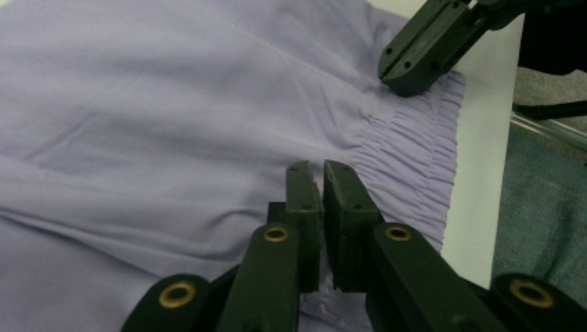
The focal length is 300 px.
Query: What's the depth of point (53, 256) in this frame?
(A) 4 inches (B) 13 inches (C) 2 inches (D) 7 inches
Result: (A)
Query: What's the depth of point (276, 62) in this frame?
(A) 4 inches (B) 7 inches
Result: (B)
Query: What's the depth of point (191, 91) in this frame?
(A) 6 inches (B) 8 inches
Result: (A)
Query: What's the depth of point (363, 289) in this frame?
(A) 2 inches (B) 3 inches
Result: (B)
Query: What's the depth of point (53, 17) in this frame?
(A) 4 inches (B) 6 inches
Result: (B)
